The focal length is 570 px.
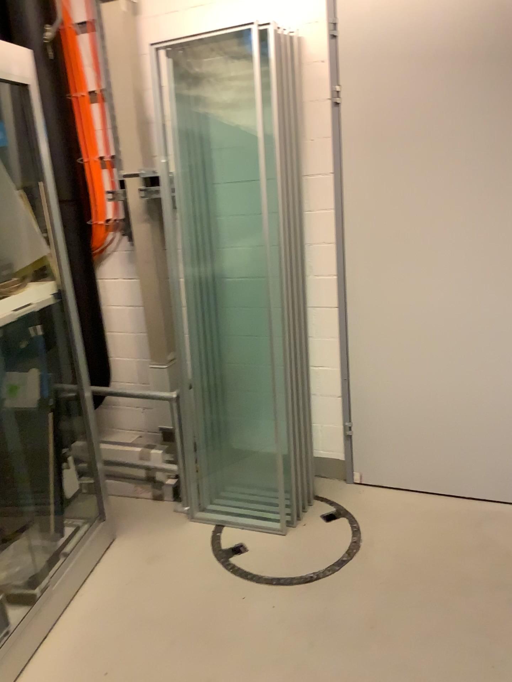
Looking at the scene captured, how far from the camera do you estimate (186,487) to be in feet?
8.63

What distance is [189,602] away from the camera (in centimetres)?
211

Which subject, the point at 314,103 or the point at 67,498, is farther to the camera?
the point at 67,498

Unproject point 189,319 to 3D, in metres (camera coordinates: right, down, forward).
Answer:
(-0.29, -0.06, 2.54)

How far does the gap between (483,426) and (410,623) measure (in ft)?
3.05

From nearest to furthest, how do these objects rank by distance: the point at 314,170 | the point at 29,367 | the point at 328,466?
the point at 29,367
the point at 314,170
the point at 328,466

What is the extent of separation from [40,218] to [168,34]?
35.0 inches

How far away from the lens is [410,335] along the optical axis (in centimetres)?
249

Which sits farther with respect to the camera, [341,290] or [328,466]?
[328,466]

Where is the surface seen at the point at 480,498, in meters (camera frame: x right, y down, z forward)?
(1.02, 0.75, 2.57)

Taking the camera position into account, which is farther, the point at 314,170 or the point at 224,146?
the point at 224,146

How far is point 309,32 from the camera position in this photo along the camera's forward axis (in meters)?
2.29

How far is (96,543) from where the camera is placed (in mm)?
2457

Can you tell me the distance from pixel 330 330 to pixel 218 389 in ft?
2.31

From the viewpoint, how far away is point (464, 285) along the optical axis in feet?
7.68

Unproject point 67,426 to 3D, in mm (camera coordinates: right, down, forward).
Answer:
(-1048, 517, 3166)

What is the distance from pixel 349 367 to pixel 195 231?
953mm

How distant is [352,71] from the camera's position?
2.27m

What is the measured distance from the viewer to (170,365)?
2.65 metres

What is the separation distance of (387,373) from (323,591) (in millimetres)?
976

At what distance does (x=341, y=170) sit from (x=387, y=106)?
30 centimetres

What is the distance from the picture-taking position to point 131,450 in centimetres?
302

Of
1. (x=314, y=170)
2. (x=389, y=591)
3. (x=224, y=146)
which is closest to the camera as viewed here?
(x=389, y=591)
